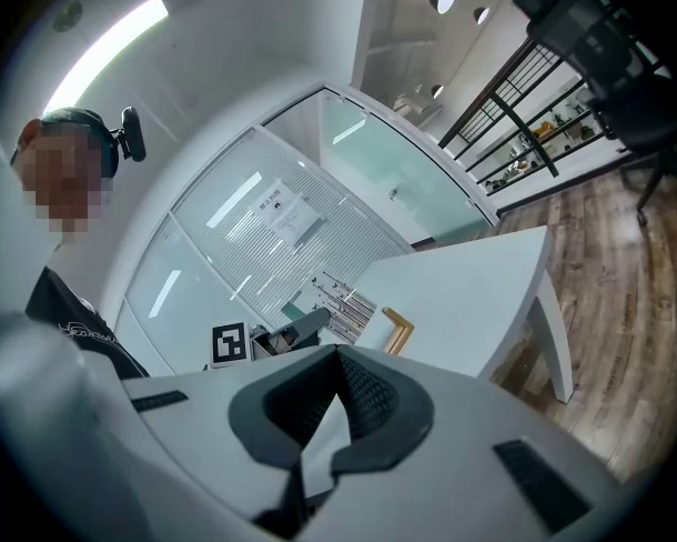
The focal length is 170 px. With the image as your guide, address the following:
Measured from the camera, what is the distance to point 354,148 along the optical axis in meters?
1.715

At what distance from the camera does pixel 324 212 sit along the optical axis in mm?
1194

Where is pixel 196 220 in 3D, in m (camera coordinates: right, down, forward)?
(-1.184, -0.412, 1.125)

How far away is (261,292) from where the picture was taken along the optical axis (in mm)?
1149

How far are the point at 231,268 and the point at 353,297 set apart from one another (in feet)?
3.847

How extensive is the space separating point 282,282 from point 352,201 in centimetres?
78.7

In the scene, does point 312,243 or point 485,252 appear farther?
point 312,243

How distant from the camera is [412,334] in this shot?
0.899 feet

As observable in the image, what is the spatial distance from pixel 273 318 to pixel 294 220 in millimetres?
725

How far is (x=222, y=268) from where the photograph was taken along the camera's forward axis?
1.133 meters

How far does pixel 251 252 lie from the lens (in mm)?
1152

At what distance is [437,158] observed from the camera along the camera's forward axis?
4.154 feet

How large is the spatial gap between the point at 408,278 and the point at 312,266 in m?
0.815

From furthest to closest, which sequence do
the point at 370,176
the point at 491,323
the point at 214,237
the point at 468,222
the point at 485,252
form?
1. the point at 370,176
2. the point at 468,222
3. the point at 214,237
4. the point at 485,252
5. the point at 491,323

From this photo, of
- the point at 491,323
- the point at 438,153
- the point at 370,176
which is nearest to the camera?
the point at 491,323

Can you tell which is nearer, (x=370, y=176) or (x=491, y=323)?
(x=491, y=323)

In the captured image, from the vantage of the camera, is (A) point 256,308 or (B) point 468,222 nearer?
(A) point 256,308

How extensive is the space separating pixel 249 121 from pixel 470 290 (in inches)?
81.92

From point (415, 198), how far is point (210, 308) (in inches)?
93.82

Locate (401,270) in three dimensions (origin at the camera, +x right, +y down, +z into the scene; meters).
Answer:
(0.219, -0.001, 0.563)

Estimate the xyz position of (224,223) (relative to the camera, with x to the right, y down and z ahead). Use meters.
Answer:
(-0.892, -0.363, 1.142)

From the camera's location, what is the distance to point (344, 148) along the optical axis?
70.93 inches

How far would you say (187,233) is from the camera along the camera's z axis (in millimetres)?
1115
